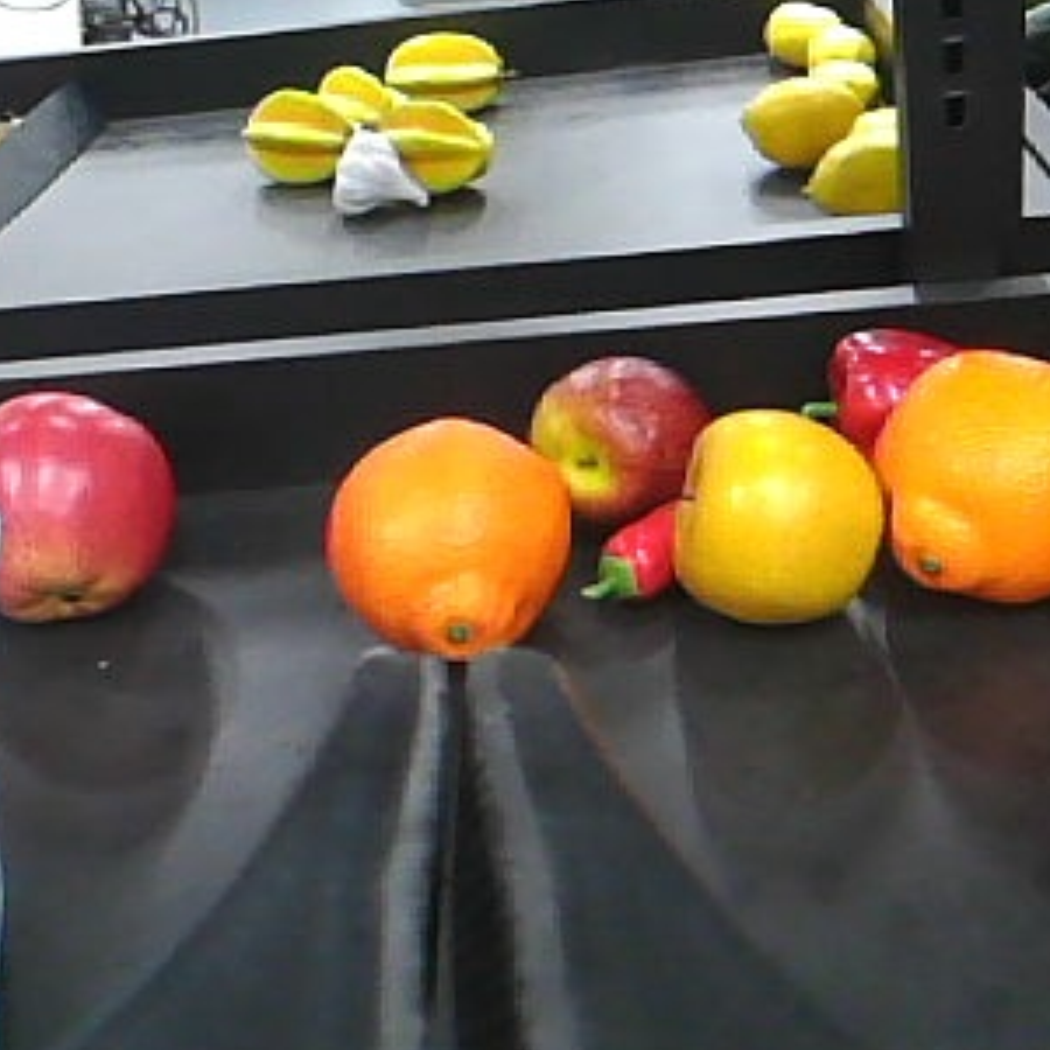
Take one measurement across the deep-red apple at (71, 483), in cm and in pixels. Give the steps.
Actual size ≈ 9.3 cm
Edge pixels: (53, 395), (99, 610)
Size in the image = √((99 - 53)² + (610 - 395)²) = 220 px
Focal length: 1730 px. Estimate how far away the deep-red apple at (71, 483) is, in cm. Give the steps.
Depth = focal length · actual size / size in the image = 1730 · 9.3 / 220 = 73.1 cm
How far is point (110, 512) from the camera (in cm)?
72.0
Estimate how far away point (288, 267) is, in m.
1.167
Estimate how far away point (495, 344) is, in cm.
81.6
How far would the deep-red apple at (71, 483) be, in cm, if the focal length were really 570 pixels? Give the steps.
Depth = focal length · actual size / size in the image = 570 · 9.3 / 220 = 24.1 cm
